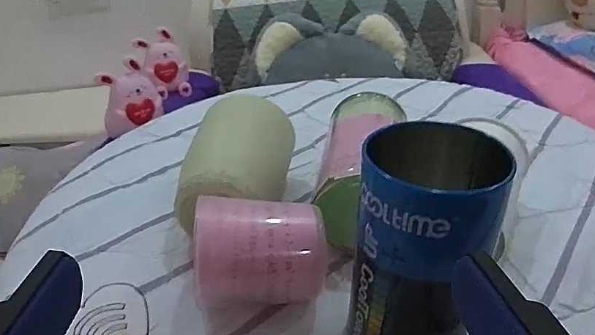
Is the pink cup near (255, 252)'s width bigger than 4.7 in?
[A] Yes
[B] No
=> B
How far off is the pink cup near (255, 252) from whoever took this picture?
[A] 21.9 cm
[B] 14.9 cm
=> A
